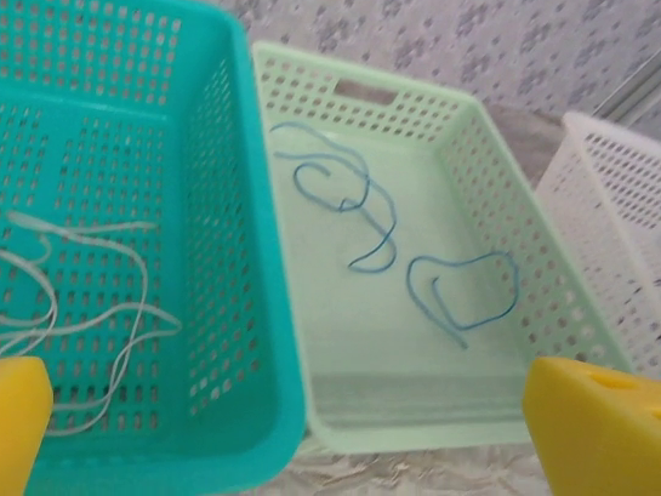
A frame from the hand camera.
> Measure the sideways offset of the white basket seen at (600,186) from the jaws. (Unit: cm)
That's 28.7 cm right.
> gripper pushed 10 cm where it points... still short of the pale green basket seen at (392,386)?
yes
> How far is the teal basket seen at (67,96) from my fingertips? (Unit: cm)
Around 38.0 cm, I'd say.
> How far to the side of the end effector does the pale green basket seen at (392,386) lie? (Unit: cm)
It comes to 7.9 cm right.
> Camera frame question: should the TCP go up or down to point at the pale green basket seen at (392,386)?
Needs to go down.
